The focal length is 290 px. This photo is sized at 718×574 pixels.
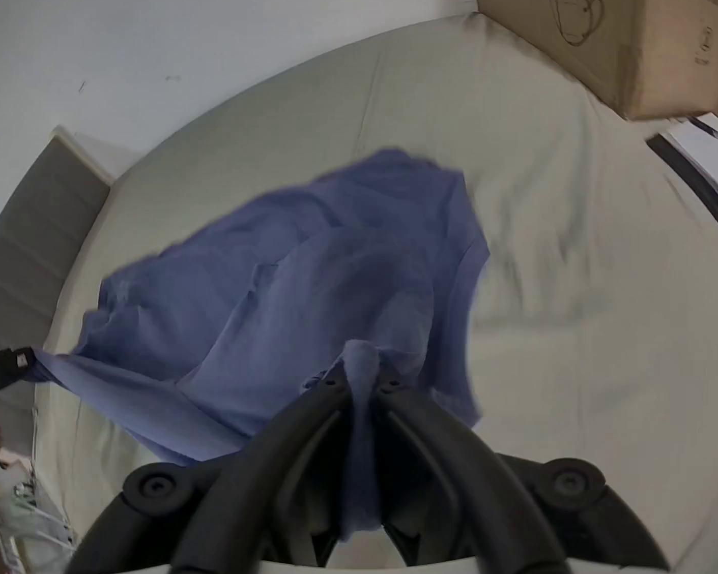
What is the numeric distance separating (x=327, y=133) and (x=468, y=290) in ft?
1.05

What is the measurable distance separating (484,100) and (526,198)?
186 mm

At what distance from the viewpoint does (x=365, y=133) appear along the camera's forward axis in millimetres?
359

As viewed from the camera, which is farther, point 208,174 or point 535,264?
point 208,174

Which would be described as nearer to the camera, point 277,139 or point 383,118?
point 383,118

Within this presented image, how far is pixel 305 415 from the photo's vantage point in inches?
3.09

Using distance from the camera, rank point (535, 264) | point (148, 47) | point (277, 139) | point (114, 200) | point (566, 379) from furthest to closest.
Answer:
point (114, 200) > point (148, 47) > point (277, 139) > point (535, 264) > point (566, 379)

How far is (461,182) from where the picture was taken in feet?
0.87

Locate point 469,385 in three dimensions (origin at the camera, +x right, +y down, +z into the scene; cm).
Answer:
(7.8, 7.2, 19.2)

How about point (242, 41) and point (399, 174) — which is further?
point (242, 41)

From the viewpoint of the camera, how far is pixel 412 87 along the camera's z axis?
1.238ft

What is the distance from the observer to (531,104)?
0.28 meters

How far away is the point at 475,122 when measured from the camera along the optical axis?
301 millimetres

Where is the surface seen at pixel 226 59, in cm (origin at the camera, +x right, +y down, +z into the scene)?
(-38.8, -63.5, 59.1)

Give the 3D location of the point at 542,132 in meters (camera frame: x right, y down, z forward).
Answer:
(0.217, -0.173, 0.260)

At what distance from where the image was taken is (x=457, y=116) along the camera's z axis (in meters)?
0.32

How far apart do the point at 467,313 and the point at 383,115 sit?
0.31 m

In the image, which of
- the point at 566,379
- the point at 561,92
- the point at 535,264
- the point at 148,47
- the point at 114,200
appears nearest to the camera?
the point at 566,379

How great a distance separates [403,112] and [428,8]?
1.692 feet

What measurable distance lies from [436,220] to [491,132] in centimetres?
15.3

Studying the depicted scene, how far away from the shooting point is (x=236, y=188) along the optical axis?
40.8cm

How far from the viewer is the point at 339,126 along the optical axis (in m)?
0.39

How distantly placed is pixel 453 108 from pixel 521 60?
200mm
